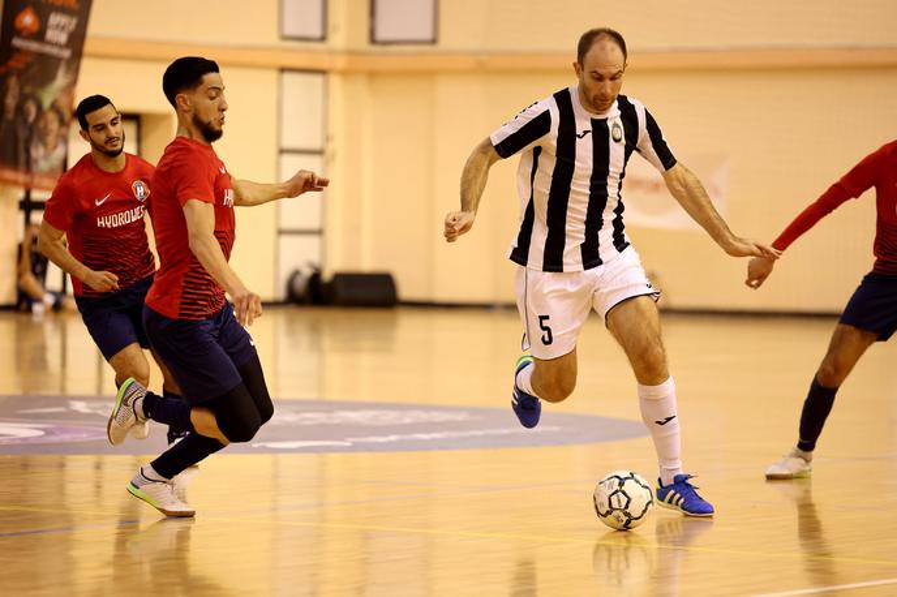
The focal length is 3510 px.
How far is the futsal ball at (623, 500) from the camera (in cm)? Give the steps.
Endpoints: (592, 500), (654, 500)
Actual size ≈ 30.0 cm
Apparent size = 654 − 592 = 62 px
Distance from the camera = focal length × actual size ÷ apparent size = 3510 × 30.0 ÷ 62 = 1698.4 cm
